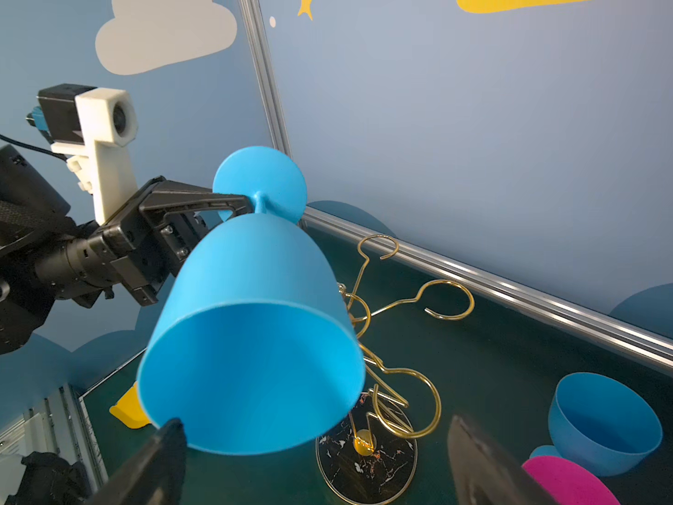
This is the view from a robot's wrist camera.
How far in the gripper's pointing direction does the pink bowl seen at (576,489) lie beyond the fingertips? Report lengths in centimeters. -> Approx. 11.1 centimeters.
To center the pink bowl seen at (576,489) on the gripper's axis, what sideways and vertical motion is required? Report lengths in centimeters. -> Right 26.4 centimeters, down 24.4 centimeters.
